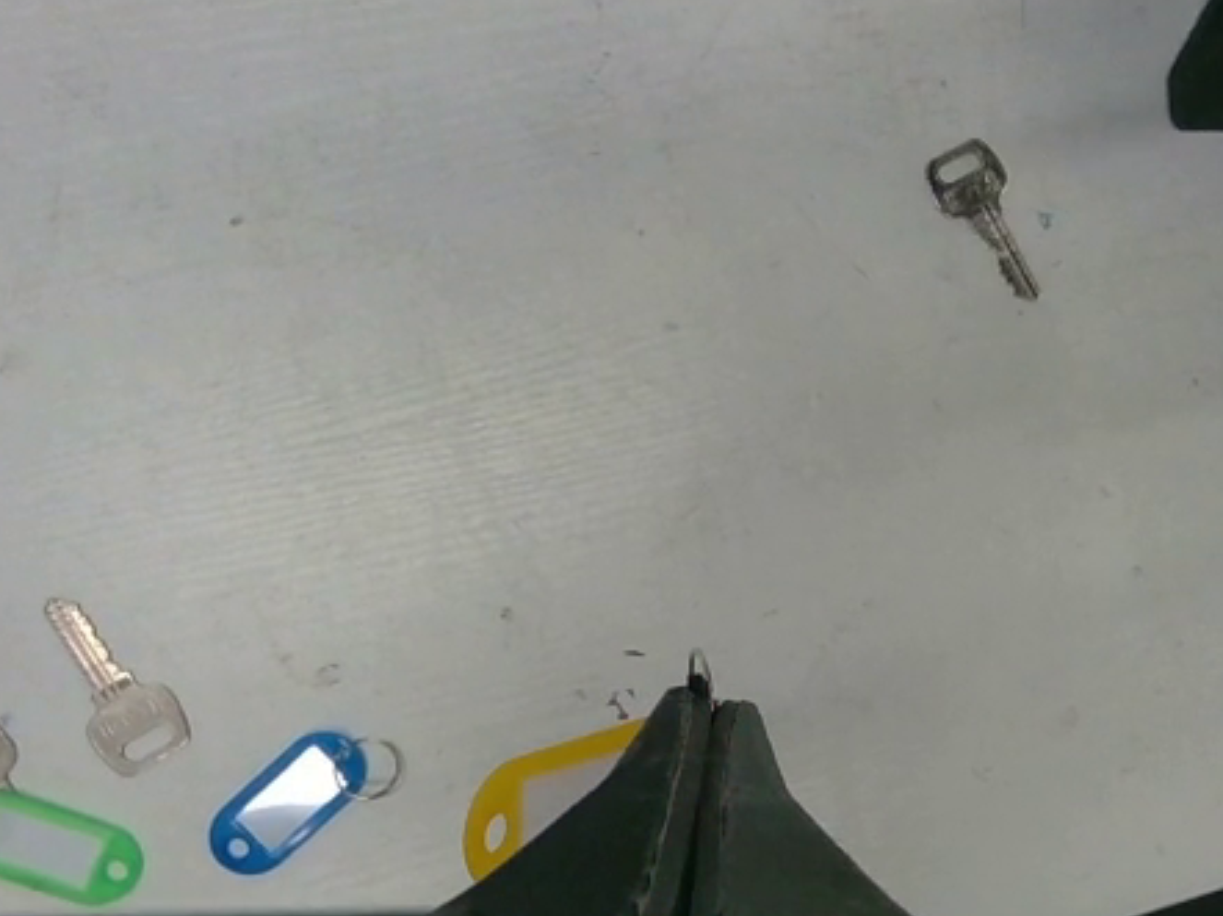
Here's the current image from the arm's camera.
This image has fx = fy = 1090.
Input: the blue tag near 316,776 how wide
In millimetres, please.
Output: 22
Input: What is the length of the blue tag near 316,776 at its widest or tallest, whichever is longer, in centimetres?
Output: 5.1
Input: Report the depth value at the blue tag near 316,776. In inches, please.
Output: 12.0
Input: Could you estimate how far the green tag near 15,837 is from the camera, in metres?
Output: 0.293
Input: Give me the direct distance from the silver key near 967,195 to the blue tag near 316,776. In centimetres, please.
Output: 25.9
